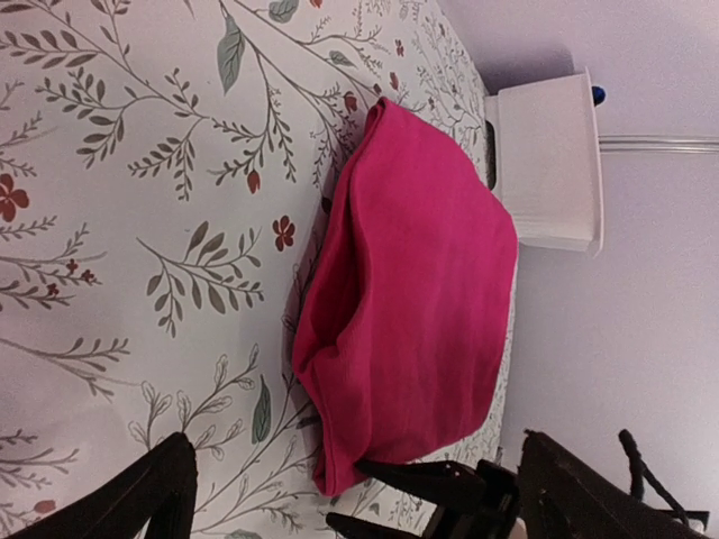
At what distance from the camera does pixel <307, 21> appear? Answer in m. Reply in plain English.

In camera coordinates, pixel <307, 21> has a depth of 0.192 m.

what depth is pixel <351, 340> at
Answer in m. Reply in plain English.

Pixel <351, 340> lies at roughly 0.189 m from the camera.

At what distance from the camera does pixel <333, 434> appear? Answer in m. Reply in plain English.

Along the camera's viewing axis, pixel <333, 434> is 0.197 m out.

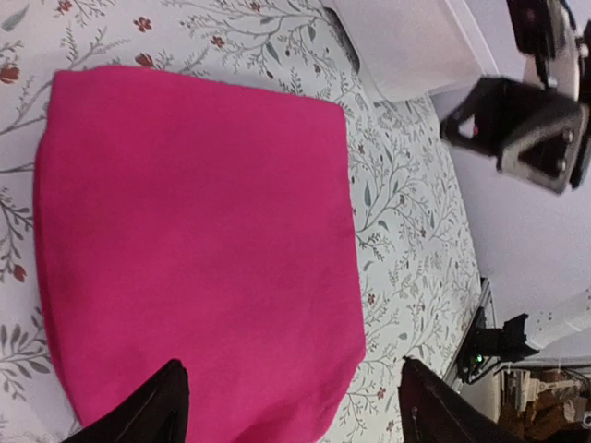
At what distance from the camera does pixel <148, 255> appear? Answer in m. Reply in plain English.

In camera coordinates, pixel <148, 255> has a depth of 0.175 m.

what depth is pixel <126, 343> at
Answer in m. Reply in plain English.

Pixel <126, 343> lies at roughly 0.157 m from the camera.

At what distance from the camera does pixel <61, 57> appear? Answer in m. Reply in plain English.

Along the camera's viewing axis, pixel <61, 57> is 0.161 m out.

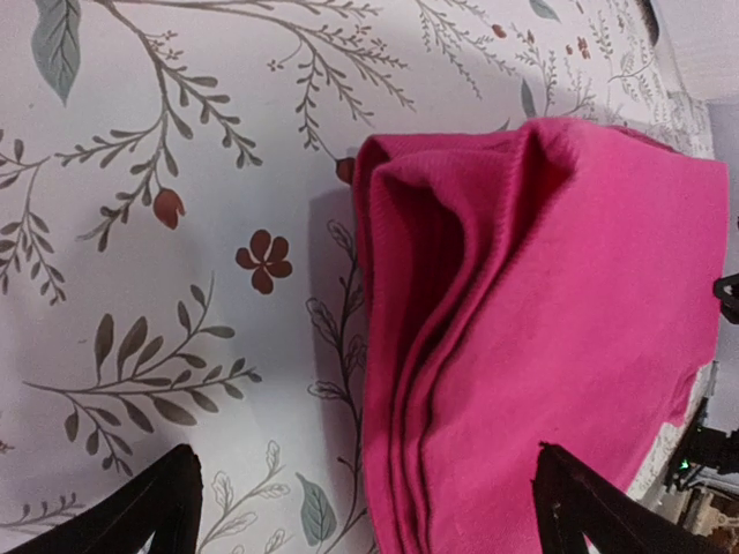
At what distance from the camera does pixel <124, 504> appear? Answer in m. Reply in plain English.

In camera coordinates, pixel <124, 504> has a depth of 0.060 m.

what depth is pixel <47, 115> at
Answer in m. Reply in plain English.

Pixel <47, 115> lies at roughly 0.074 m from the camera.

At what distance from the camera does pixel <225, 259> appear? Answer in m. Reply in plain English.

Along the camera's viewing axis, pixel <225, 259> is 0.103 m out.

